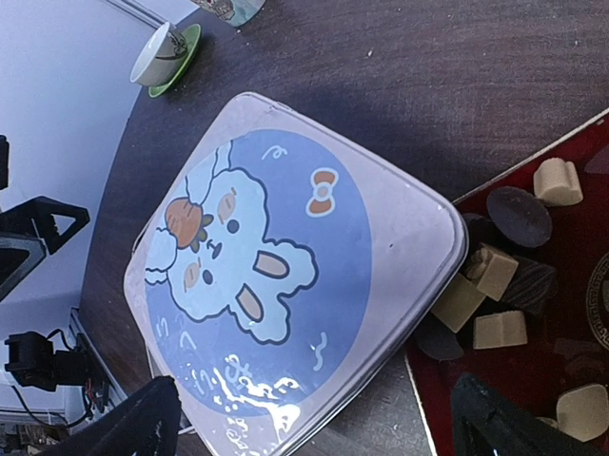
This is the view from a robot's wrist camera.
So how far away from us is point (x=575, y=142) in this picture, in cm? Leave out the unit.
11.8
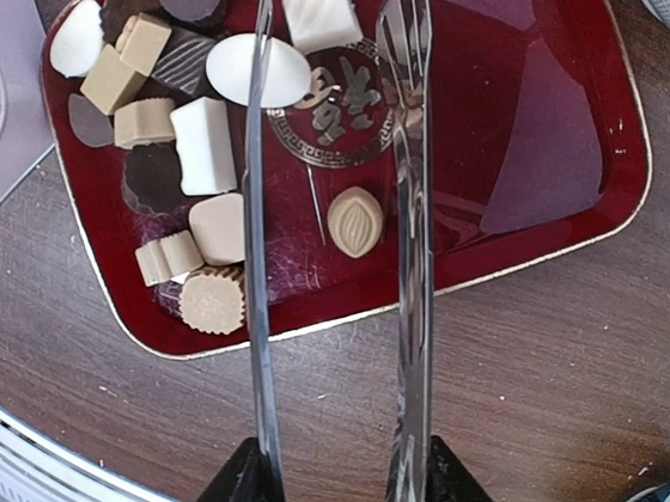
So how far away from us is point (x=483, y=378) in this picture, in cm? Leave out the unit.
17.9
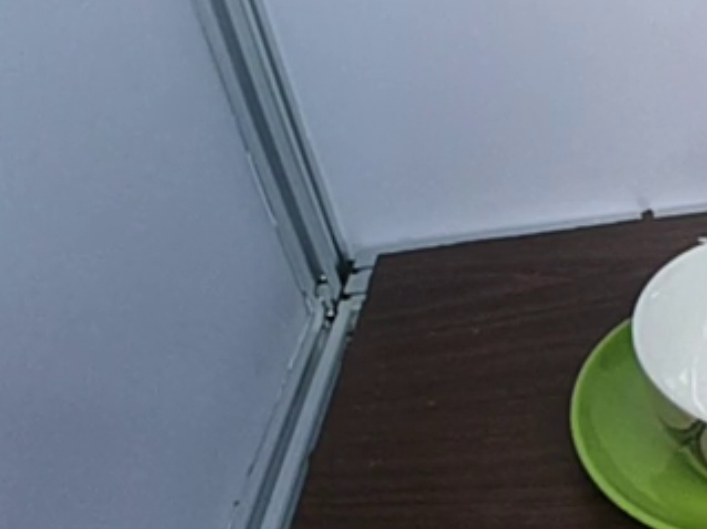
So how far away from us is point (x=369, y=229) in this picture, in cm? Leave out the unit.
52.2
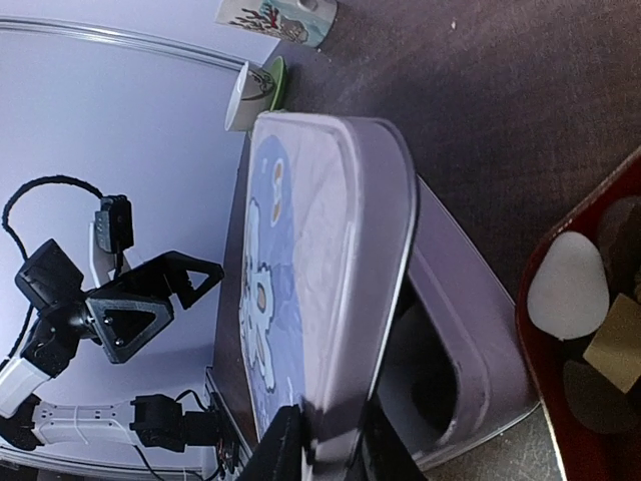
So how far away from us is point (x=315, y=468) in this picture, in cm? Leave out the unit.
7.8
